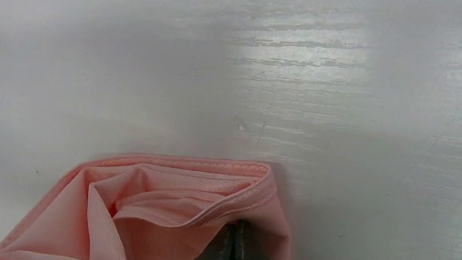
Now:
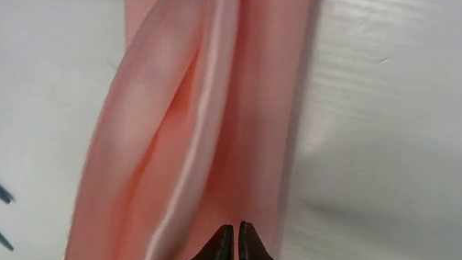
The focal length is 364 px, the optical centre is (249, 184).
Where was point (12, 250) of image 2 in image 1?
out of view
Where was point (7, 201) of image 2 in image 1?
out of view
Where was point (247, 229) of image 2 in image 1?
on the gripper
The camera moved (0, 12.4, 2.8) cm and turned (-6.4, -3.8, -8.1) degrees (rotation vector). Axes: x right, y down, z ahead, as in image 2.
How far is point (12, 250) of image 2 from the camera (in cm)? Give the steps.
Match in image 1: out of view, so can't triangulate
Depth by eye ≈ 32.0 cm
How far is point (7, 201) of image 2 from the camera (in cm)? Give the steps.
Match in image 1: out of view, so can't triangulate
Depth by eye ≈ 29.2 cm
